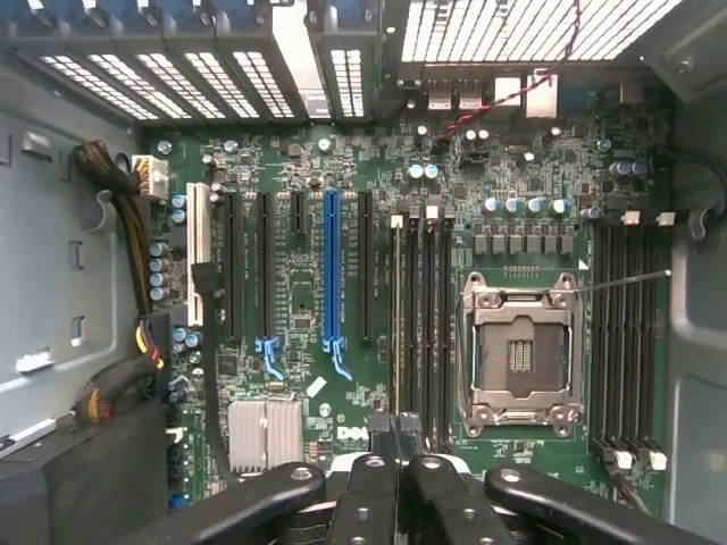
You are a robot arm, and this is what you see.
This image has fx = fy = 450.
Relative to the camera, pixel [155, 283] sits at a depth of 0.27 m.
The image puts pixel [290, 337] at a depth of 0.28 m.
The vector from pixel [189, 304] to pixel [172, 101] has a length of 0.11 m.
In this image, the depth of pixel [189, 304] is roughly 0.27 m.
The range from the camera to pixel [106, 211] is 0.23 m.
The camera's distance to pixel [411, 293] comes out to 0.28 m.
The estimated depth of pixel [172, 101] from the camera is 0.24 m.
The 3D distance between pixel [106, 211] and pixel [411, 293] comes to 0.18 m.
